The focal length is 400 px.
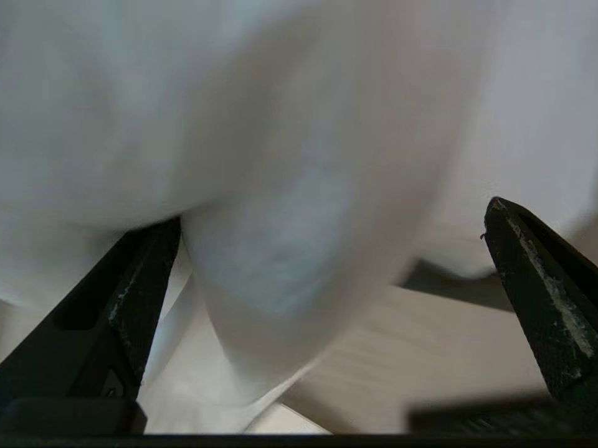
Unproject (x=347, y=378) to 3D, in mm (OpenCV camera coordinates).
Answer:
(40, 129, 333)

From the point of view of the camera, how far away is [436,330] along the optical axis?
344mm

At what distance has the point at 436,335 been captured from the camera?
13.55 inches

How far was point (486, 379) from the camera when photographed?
35.1 centimetres

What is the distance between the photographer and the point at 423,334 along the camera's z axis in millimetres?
342

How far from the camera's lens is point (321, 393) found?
1.085 ft

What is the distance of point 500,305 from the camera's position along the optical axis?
0.356 metres

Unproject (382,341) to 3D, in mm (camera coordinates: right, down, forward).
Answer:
(70, 99, 337)

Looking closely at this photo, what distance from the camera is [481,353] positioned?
1.149ft

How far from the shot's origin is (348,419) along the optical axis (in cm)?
33.5

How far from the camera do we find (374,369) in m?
0.337
